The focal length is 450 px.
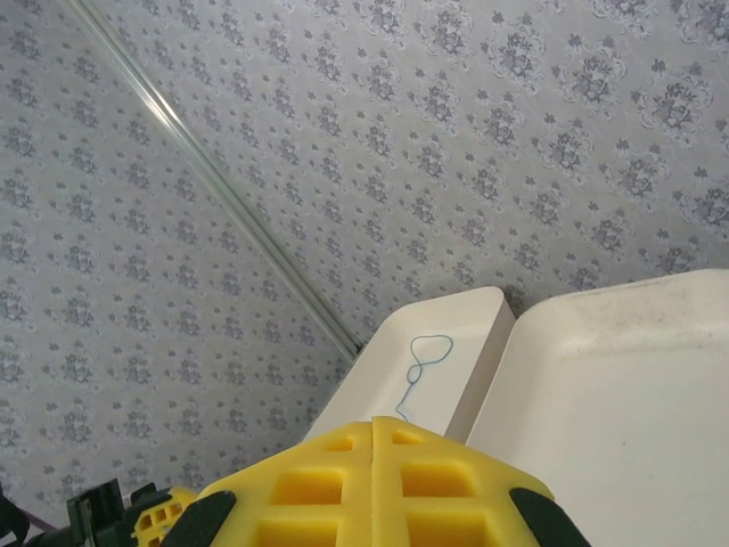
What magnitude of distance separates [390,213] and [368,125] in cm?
15.1

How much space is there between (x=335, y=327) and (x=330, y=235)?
0.25 metres

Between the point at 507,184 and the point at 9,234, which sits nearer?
the point at 507,184

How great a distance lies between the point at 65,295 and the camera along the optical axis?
2.254ft

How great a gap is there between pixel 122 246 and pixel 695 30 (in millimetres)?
828

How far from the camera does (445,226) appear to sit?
2.315ft

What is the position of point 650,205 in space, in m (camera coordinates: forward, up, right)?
(0.534, 0.083, 0.345)

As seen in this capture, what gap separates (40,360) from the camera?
2.128 ft

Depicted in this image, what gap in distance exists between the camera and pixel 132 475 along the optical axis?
69.5 centimetres

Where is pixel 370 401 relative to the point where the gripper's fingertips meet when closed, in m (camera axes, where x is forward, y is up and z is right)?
(0.659, -0.180, 0.007)

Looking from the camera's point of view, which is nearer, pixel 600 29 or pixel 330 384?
pixel 600 29

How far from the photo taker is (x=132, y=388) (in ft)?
2.37

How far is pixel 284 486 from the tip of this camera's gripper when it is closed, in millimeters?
27

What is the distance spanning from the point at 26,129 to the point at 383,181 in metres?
0.57

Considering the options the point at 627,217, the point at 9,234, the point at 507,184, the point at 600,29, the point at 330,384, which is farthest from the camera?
the point at 330,384

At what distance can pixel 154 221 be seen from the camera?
80.5cm

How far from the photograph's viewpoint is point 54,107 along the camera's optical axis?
0.73m

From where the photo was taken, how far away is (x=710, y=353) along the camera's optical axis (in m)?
0.47

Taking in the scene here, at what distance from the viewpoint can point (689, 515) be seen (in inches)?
14.26

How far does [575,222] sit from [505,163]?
0.12 meters

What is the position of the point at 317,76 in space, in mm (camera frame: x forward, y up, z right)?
(654, 291, -72)

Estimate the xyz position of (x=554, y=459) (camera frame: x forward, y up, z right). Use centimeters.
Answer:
(47.6, -20.0, 20.3)

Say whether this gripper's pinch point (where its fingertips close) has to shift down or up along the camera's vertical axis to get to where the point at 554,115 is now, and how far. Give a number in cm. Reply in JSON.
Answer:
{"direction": "up", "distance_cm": 22.4}

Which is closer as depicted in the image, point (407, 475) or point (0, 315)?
point (407, 475)

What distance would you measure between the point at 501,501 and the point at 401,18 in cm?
59.6

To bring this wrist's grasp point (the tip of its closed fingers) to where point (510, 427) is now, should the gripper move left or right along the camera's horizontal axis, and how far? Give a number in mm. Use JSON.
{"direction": "right", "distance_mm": 167}

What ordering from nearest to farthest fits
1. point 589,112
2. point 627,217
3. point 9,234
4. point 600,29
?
point 600,29
point 589,112
point 627,217
point 9,234
